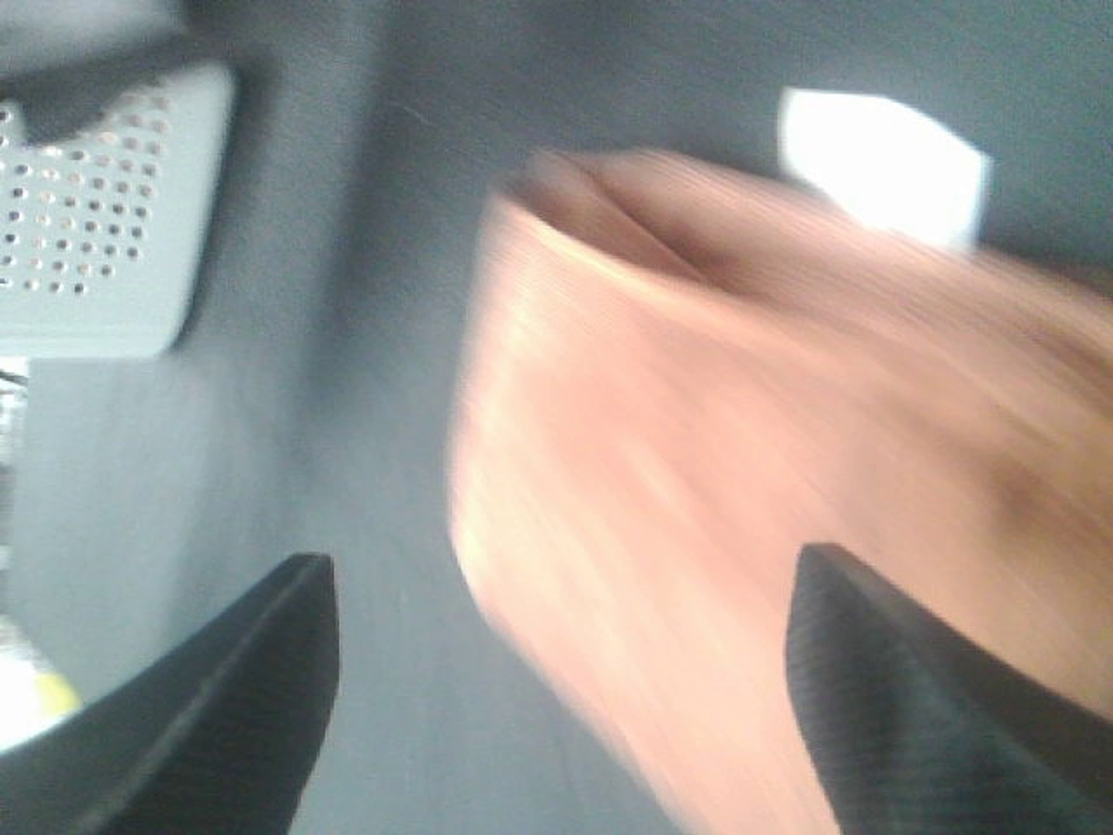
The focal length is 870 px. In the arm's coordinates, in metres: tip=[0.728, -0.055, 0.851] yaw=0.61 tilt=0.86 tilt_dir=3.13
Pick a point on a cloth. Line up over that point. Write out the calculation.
Cloth: pixel (720, 374)
Spot straight below the gripper: (868, 557)
Gap right in the image: about -0.037 m
Gap up in the image: about 0.044 m
Image right, in the arm's axes = (cos(yaw), sin(yaw)) = (cos(0.61), sin(0.61)) = (0.820, 0.573)
Image up, in the arm's axes = (-sin(yaw), cos(yaw)) = (-0.573, 0.820)
Move = gap right * image right + gap up * image up = -0.037 * (0.820, 0.573) + 0.044 * (-0.573, 0.820) = (-0.056, 0.015) m
Target = tip + move = (0.728, -0.055) + (-0.056, 0.015) = (0.672, -0.040) m
Length of the move = sqrt((-0.056)^2 + 0.015^2) = 0.058 m
Lined up before moving (within 0.02 m)? 0.058 >= 0.02, so no
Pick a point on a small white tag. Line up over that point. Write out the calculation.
Small white tag: pixel (891, 166)
Spot straight below the gripper: (868, 557)
Gap right in the image: about 0.009 m
Gap up in the image: about 0.089 m
Image right, in the arm's axes = (cos(yaw), sin(yaw)) = (cos(0.61), sin(0.61)) = (0.820, 0.573)
Image up, in the arm's axes = (-sin(yaw), cos(yaw)) = (-0.573, 0.820)
Move = gap right * image right + gap up * image up = 0.009 * (0.820, 0.573) + 0.089 * (-0.573, 0.820) = (-0.044, 0.078) m
Target = tip + move = (0.728, -0.055) + (-0.044, 0.078) = (0.684, 0.023) m
Length of the move = sqrt((-0.044)^2 + 0.078^2) = 0.090 m
Lined up before moving (within 0.02 m)? 0.090 >= 0.02, so no
